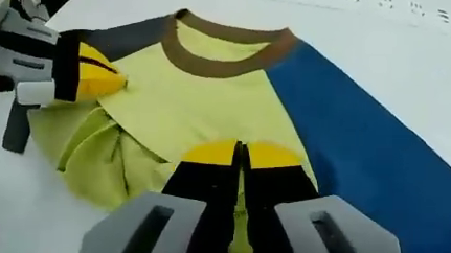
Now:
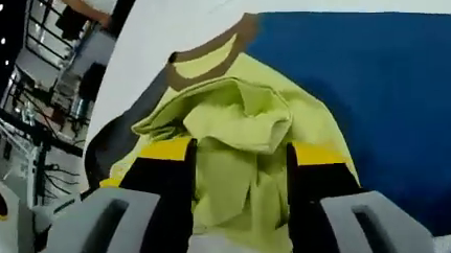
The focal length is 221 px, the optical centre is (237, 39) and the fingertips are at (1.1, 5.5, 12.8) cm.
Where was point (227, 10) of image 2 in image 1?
[265, 8]
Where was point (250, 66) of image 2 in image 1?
[264, 90]
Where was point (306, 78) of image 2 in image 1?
[310, 140]
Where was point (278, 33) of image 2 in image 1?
[307, 74]
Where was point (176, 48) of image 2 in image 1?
[189, 7]
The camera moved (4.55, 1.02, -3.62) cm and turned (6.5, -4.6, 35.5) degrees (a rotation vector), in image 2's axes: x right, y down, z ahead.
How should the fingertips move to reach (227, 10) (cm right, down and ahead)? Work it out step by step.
Match in image 1: (265, 8)
Lens distortion: small
Without the rotation = (265, 8) rotated by (-6.5, 4.6, -35.5) degrees = (266, 16)
Shift in x = 266 - 227 = 39 px
Pixels from centre = 266 - 237 = 29 px
Depth = (focal length * move right - pixels from centre * move ahead) / shift = (221 * 4.55 - 29 * (-3.62)) / 39 = (1005.55 - (-104.98)) / 39 = 1110.53 / 39 = 28.5 cm
Right of the camera = (x - centre x) * depth / focal length = (227 - 237) * 28.5 / 221 = -1.3 cm
Down from the camera = (y - centre y) * depth / focal length = (10 - 39) * 28.5 / 221 = -3.7 cm
From the fingertips = (right, down, depth) - fingertips = (-1.3, -3.7, 28.5) - (1.1, 5.5, 12.8) = (-2.4, -9.2, 15.7) cm
Would closing now pinch that exact spot? no
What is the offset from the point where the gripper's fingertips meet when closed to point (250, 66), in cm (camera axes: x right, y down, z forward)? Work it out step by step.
Match in image 1: (264, 90)
Lens distortion: small
Without the rotation = (264, 90) rotated by (-6.5, 4.6, -35.5) degrees = (316, 85)
Shift in x = 316 - 250 = 66 px
Pixels from centre = 316 - 237 = 79 px
Depth = (focal length * move right - pixels from centre * move ahead) / shift = (221 * 4.55 - 79 * (-3.62)) / 66 = (1005.55 - (-285.98)) / 66 = 1291.53 / 66 = 19.6 cm
Right of the camera = (x - centre x) * depth / focal length = (250 - 237) * 19.6 / 221 = 1.2 cm
Down from the camera = (y - centre y) * depth / focal length = (66 - 39) * 19.6 / 221 = 2.4 cm
From the fingertips = (right, down, depth) - fingertips = (1.2, 2.4, 19.6) - (1.1, 5.5, 12.8) = (0.1, -3.1, 6.8) cm
Would closing now pinch that exact spot? no
